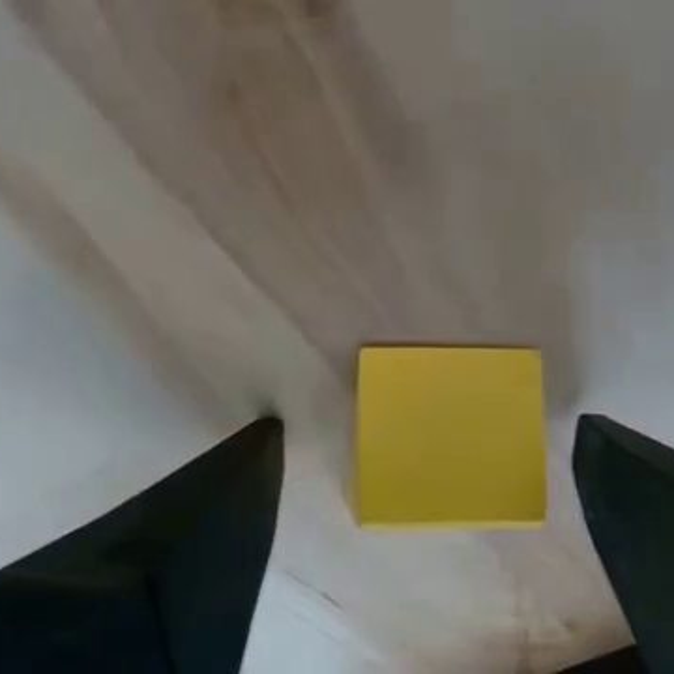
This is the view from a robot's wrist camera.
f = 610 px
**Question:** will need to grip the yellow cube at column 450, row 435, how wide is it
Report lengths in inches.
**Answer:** 1.2 in

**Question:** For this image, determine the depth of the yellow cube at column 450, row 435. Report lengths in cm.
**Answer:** 9.8 cm

